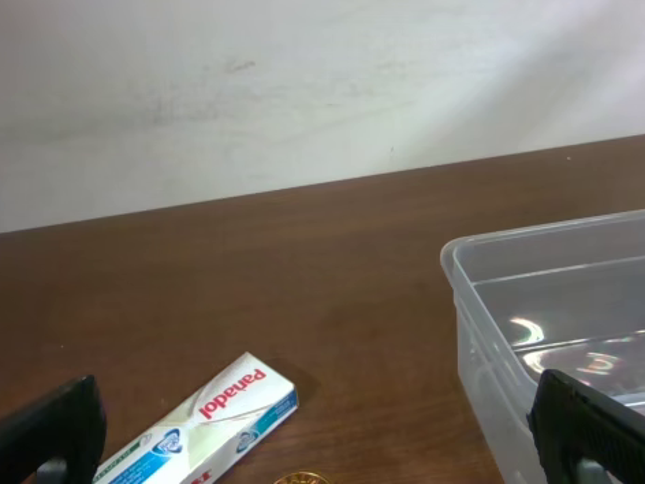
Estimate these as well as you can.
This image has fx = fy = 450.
Is the gripper going to be short of the box at <207, 434> even after moving 5 centimeters in the direction it points? Reply YES or NO.
Answer:
YES.
Relative to my fingertips, how far to the side is the box at <207, 434>?
Answer:
Left: 6.7 centimeters.
